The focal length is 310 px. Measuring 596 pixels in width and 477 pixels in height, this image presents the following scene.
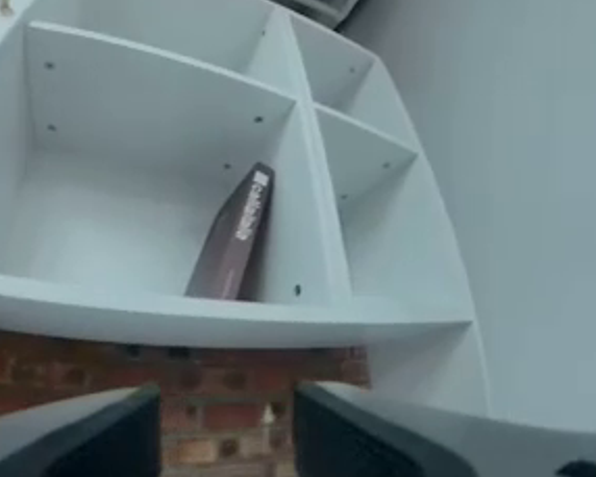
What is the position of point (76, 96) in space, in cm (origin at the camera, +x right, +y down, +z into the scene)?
(-31.1, -20.8, 35.4)

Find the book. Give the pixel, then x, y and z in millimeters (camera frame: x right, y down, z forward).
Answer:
(234, 238), at (-78, 0, 383)

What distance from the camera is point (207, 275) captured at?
393 mm

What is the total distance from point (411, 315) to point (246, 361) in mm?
314

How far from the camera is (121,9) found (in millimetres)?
491

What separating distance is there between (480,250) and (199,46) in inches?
34.62

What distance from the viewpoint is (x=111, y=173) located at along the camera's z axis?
1.595 ft

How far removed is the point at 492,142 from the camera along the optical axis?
0.83 metres

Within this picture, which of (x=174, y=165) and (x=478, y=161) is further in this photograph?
(x=478, y=161)

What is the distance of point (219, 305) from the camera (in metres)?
0.26

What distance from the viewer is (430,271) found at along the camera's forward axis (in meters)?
0.56

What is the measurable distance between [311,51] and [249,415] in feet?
2.59

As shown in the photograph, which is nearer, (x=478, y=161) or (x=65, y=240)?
(x=65, y=240)

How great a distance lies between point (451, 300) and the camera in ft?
1.69

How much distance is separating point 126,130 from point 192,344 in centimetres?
35.6

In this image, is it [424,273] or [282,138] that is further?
[424,273]

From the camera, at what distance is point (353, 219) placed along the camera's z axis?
73.3cm

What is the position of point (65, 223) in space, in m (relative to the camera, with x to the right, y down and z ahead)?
(-0.364, -0.022, 0.410)
